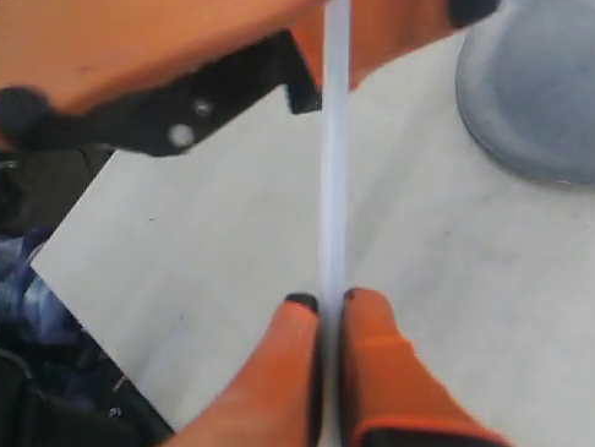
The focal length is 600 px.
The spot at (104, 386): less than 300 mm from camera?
no

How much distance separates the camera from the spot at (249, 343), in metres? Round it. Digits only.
0.50

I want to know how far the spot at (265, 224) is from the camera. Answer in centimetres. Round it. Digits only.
57

